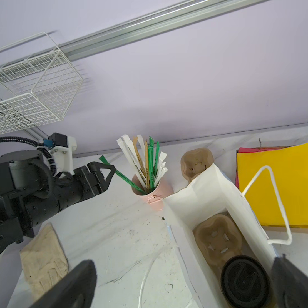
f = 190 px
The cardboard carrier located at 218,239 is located 17.5 inches from the end effector's fingertips.
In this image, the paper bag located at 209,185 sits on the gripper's right.
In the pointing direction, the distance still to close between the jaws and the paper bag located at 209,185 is 9.5 inches.
